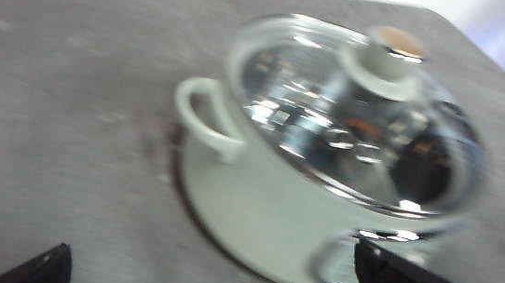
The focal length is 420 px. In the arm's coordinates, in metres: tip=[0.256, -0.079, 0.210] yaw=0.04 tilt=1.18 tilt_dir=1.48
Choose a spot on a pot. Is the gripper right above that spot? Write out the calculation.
Pot: at (272, 216)
Spot straight below the gripper: below the picture
Error right in the picture ≈ 0.078 m
Error up in the picture ≈ 0.120 m
Picture right, in the arm's axes = (cos(yaw), sin(yaw)) = (cos(0.04), sin(0.04)) = (0.999, 0.040)
Picture up, in the arm's axes = (-sin(yaw), cos(yaw)) = (-0.040, 0.999)
Move = error right × picture right + error up × picture up = 0.078 × (0.999, 0.040) + 0.120 × (-0.040, 0.999) = (0.073, 0.123) m
New position = tip + move = (0.256, -0.079) + (0.073, 0.123) = (0.329, 0.044) m
Length of the move = √(0.073² + 0.123²) = 0.143 m
Lined up (within 0.02 m)? 0.143 ≥ 0.02, so no
